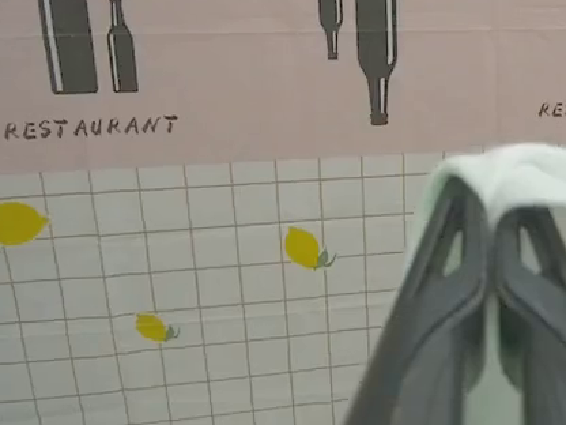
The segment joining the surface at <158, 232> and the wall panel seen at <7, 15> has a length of 27.7 centimetres.
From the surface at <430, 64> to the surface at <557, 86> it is 16.2 centimetres.
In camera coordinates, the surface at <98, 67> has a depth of 77.6 centimetres.
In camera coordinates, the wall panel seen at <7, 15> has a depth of 76.0 centimetres.
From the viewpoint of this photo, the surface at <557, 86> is 76.1 centimetres away.
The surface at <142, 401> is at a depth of 92.2 centimetres.
